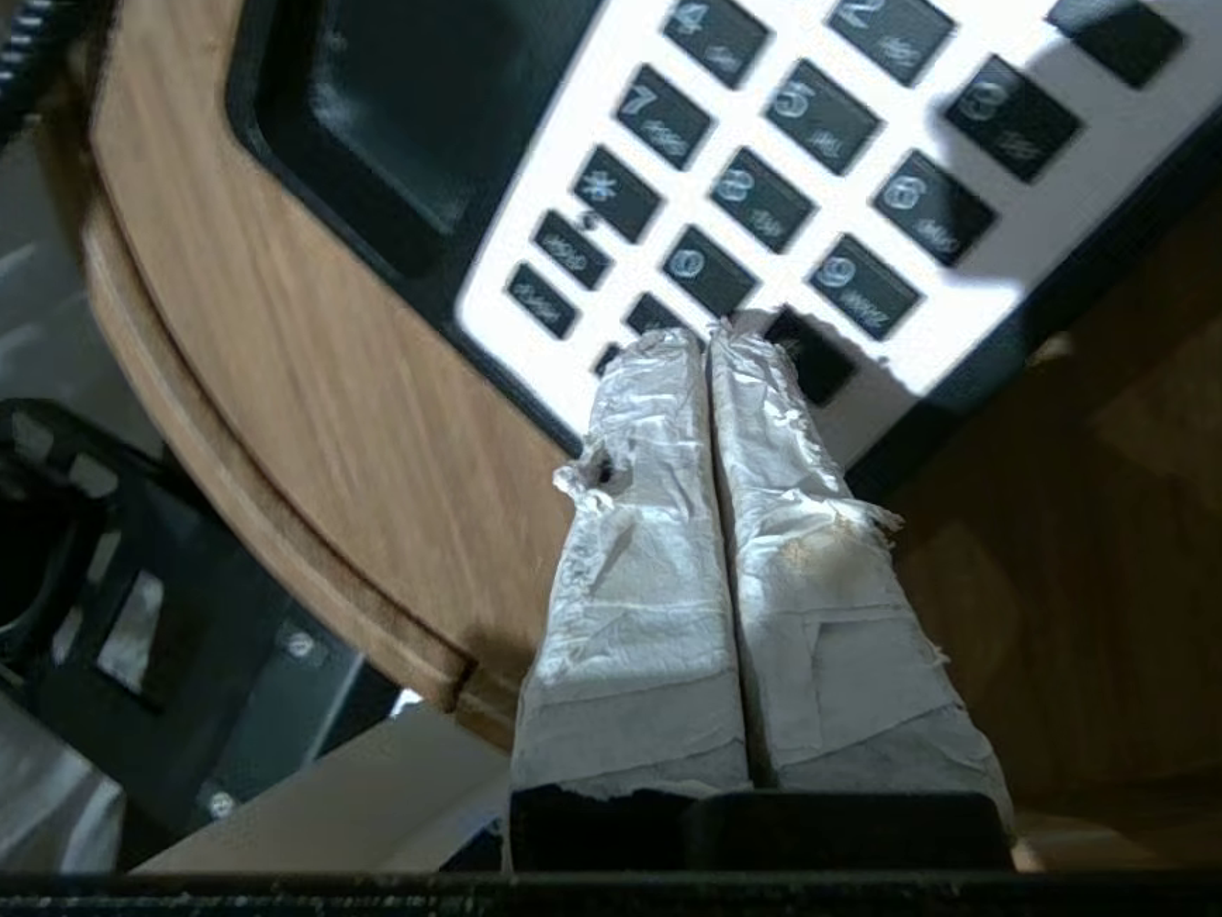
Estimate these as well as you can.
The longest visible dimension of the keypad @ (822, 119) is 1.4 centimetres.
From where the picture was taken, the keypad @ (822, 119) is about 12.3 centimetres away.
